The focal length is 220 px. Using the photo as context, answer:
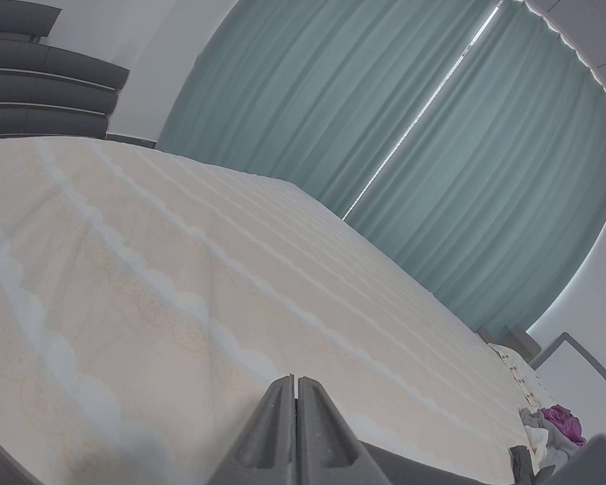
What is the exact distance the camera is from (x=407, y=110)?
1171mm

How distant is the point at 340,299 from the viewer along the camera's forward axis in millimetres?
274

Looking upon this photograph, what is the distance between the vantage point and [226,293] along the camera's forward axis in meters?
0.16

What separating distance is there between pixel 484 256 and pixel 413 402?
1.48m

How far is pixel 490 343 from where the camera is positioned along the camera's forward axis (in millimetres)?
1084

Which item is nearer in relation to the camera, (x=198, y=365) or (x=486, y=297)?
(x=198, y=365)

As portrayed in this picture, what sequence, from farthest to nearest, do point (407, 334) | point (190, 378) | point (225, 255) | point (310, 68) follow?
1. point (310, 68)
2. point (407, 334)
3. point (225, 255)
4. point (190, 378)

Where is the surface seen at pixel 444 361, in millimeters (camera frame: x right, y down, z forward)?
(258, 207, 319)

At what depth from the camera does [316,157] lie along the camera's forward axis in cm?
136.5

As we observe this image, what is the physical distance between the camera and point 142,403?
2.55 inches

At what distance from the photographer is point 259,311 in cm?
16.5

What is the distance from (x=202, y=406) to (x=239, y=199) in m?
0.34

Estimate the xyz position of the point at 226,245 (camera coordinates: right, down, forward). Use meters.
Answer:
(-0.079, 0.002, 0.221)

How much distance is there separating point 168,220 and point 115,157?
0.15m

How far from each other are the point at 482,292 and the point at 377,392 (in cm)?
159.2

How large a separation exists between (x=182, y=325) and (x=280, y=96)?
1631 mm

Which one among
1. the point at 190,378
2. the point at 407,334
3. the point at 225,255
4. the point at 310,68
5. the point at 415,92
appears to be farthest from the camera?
the point at 310,68

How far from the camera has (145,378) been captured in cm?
7.5

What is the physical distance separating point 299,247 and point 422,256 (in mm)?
1194

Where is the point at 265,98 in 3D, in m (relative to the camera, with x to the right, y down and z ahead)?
(-0.252, -1.004, 1.391)

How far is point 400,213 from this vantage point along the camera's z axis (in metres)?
1.27

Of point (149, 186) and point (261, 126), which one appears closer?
point (149, 186)
